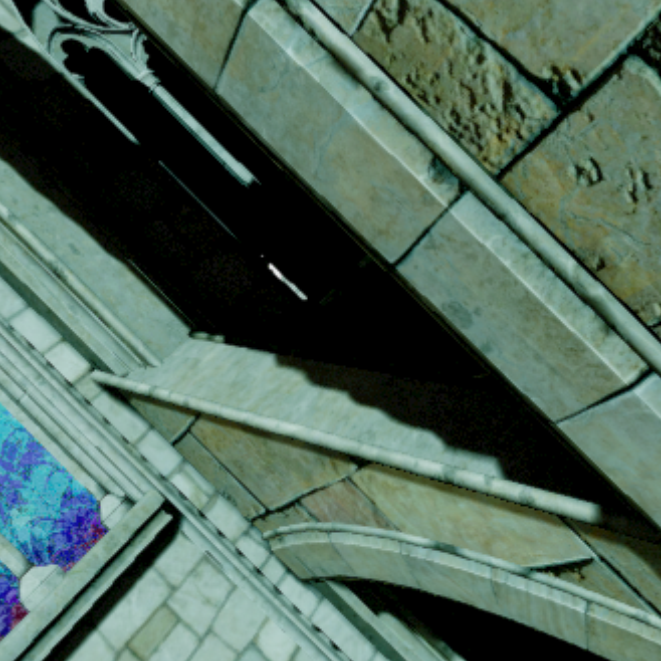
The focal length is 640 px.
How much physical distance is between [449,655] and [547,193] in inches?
168

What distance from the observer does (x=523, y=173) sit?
6.58 ft

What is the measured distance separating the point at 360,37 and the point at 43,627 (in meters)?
4.20

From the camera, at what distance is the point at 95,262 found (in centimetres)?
513

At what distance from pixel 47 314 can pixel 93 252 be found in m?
0.61

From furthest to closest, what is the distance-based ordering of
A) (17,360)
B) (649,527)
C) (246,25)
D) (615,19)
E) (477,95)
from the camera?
(17,360) → (649,527) → (246,25) → (477,95) → (615,19)

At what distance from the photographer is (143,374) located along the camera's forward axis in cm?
497

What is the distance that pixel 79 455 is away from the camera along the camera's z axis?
17.2 ft

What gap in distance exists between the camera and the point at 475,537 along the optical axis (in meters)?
3.52

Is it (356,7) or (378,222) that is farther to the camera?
(378,222)

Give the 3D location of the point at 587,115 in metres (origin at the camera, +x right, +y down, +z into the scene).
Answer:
(0.73, -0.61, 1.78)

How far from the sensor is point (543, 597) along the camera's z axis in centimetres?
343

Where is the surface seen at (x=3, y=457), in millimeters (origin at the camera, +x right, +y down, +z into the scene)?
(-5371, 2032, 10718)

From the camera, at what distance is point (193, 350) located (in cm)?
504

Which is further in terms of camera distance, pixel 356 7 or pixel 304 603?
pixel 304 603

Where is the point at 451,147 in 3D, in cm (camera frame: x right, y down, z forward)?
(39, -60, 203)

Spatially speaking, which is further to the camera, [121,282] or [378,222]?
[121,282]

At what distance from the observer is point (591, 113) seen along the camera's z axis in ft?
5.82

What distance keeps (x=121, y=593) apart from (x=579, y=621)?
3.19 m

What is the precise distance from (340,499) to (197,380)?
1343 millimetres

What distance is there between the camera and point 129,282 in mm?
5190

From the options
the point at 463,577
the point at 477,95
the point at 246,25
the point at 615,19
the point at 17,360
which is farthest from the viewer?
the point at 17,360

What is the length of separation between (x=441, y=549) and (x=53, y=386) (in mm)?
3236
